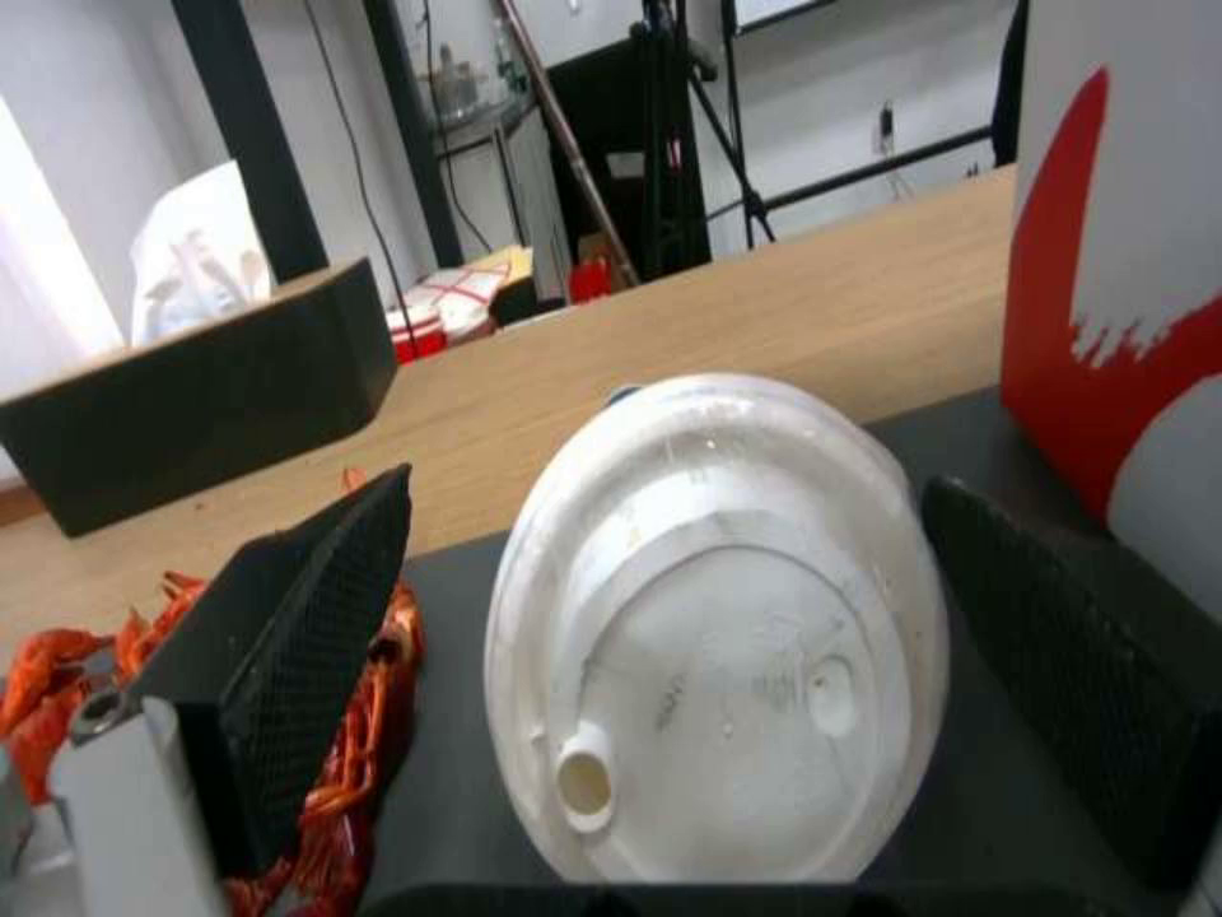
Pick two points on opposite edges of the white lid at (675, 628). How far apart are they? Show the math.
True size ≈ 8.7 cm
Edges: (486, 628), (947, 628)
Apparent size = 947 - 486 = 461 px
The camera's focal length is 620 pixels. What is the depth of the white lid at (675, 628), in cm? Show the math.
Distance = focal length × true size / apparent size = 620 × 8.7 / 461 = 11.7 cm
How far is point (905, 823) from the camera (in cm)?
14.0
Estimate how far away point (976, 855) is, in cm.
13.1
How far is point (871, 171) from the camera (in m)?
2.411
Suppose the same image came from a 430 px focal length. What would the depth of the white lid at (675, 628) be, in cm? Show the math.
Distance = focal length × true size / apparent size = 430 × 8.7 / 461 = 8.1 cm
